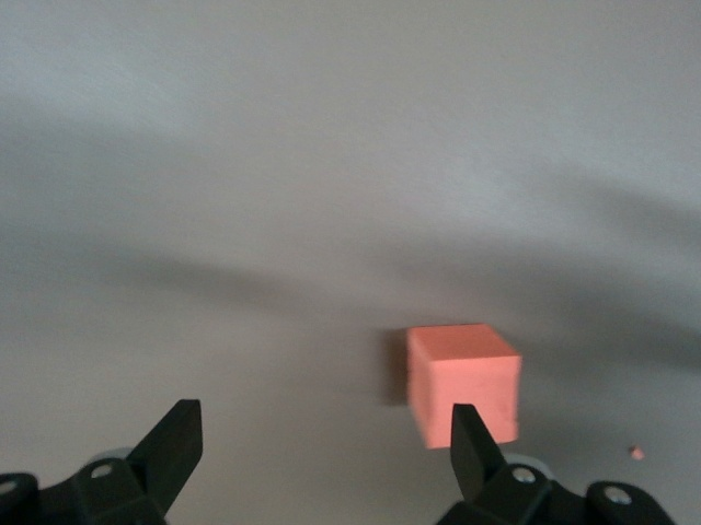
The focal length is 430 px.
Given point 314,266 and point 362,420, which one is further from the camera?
point 362,420

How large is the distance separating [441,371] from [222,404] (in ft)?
0.54

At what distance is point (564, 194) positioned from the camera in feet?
0.98

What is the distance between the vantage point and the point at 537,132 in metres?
0.29

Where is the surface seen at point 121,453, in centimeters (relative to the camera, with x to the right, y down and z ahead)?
(-16.9, 13.5, 30.5)

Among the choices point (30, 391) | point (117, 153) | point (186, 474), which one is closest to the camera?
point (186, 474)

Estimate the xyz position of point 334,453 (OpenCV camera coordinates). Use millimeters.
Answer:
(-15, 143, 325)

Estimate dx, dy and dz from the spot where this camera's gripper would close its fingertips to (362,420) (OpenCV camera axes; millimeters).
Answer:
(16, 54, 157)

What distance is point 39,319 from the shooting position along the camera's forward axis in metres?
0.29

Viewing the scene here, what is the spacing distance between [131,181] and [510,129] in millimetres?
253

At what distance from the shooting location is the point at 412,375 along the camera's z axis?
1.000 ft

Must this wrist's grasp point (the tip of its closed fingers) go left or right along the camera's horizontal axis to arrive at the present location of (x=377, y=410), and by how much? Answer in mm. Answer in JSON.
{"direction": "right", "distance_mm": 28}

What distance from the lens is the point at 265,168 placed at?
27.8 cm

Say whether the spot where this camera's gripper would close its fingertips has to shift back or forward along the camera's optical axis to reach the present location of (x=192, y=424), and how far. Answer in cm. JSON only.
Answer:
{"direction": "back", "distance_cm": 2.2}

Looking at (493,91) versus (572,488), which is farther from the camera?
(572,488)

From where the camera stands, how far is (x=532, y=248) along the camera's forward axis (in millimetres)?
304

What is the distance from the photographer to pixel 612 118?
28.9 cm

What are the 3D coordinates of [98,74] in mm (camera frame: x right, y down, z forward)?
(-158, -119, 259)

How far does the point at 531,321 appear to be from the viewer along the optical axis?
0.32m

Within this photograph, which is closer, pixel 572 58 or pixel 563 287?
pixel 572 58

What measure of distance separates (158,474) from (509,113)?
0.28 m

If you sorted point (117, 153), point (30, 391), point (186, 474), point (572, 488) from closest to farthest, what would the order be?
1. point (186, 474)
2. point (117, 153)
3. point (30, 391)
4. point (572, 488)

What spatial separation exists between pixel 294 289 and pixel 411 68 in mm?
166

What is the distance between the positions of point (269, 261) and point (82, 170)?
0.13 m

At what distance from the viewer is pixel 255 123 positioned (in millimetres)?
272

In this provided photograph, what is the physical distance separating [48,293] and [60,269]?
19 millimetres

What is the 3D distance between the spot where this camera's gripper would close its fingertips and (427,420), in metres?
0.12
